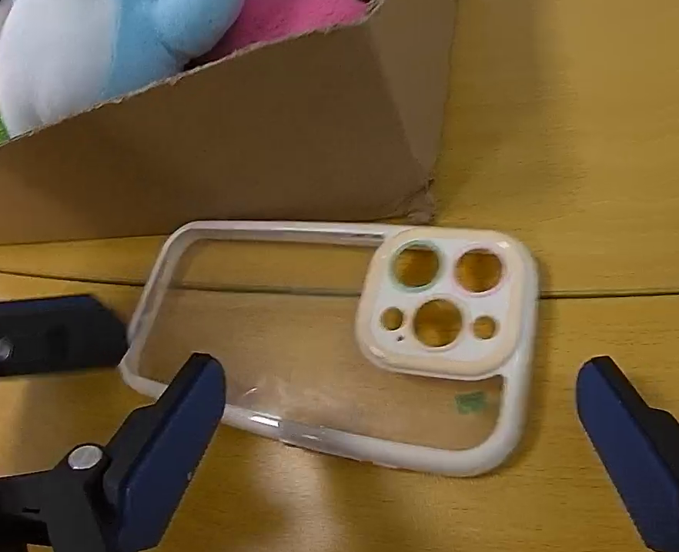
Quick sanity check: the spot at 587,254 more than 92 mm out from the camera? Yes
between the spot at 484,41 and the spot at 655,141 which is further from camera The spot at 484,41
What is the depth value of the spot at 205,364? Approximately 109 mm
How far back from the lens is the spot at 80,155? Approximately 159 mm
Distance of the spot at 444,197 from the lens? Approximately 161 mm
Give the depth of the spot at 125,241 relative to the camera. Approximately 216 mm
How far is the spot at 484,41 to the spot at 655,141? Approximately 105 mm
